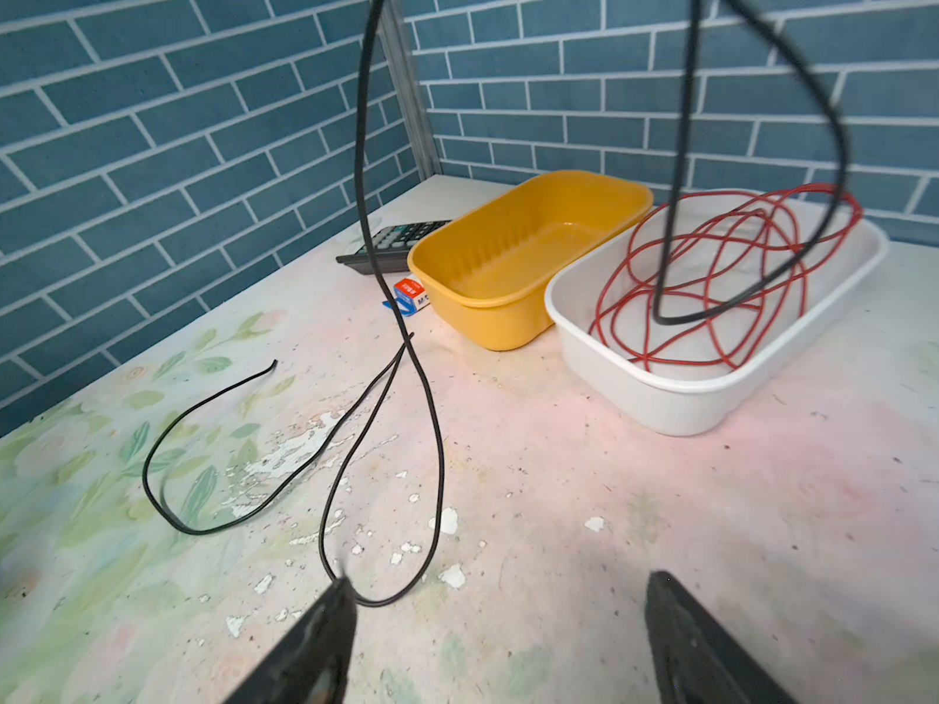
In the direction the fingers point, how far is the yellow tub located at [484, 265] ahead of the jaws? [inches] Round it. Approximately 17in.
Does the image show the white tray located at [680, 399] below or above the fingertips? Above.
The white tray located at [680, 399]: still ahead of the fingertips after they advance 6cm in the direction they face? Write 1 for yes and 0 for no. 1
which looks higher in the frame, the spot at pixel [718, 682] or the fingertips The fingertips.
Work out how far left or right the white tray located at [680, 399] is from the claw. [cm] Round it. Right: 11cm.
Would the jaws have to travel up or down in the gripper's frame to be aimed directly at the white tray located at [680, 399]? Down.
